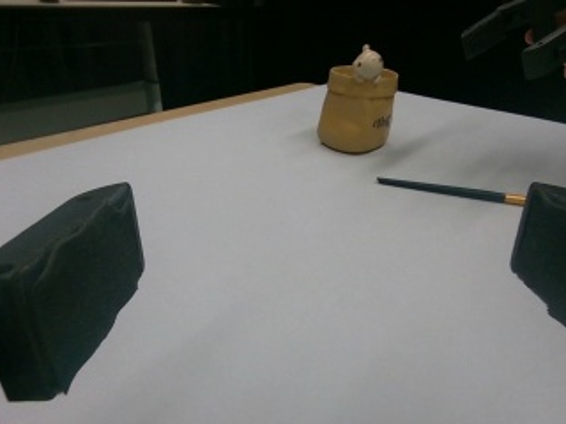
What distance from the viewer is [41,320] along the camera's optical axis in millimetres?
64

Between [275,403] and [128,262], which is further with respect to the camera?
[275,403]

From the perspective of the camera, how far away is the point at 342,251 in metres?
0.253

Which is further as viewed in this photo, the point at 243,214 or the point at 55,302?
the point at 243,214

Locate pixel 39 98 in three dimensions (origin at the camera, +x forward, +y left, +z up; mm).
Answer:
(1520, 949, 447)

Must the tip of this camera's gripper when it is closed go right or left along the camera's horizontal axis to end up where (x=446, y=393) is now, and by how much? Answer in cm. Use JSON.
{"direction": "right", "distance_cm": 5.7}

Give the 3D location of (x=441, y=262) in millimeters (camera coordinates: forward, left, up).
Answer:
(245, -103, -33)

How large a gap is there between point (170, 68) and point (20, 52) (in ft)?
1.928

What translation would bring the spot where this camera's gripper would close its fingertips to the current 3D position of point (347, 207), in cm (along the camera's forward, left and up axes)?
(19.3, -3.7, 1.0)

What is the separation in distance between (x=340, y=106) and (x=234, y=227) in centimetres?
18.6

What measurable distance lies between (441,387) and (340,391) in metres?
0.045

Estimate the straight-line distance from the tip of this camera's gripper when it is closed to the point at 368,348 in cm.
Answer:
9.8

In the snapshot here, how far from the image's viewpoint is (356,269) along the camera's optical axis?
9.34 inches

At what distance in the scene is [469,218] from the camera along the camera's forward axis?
296 mm

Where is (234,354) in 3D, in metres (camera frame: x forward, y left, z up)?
(0.181, 0.023, -0.067)

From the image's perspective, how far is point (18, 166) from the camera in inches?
13.80

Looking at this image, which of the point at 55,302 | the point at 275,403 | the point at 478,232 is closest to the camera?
the point at 55,302

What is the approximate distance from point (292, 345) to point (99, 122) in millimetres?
1789

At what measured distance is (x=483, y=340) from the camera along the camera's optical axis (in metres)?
0.190

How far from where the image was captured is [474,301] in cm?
21.4

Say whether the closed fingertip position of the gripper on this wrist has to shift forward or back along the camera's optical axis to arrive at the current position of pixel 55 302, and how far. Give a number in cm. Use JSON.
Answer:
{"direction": "back", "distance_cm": 4.5}

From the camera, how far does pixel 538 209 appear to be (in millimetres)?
83

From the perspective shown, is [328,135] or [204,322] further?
[328,135]

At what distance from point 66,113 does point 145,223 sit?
1593 millimetres

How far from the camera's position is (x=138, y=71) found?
1.786 metres

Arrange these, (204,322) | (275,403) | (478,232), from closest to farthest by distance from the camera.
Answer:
(275,403) → (204,322) → (478,232)
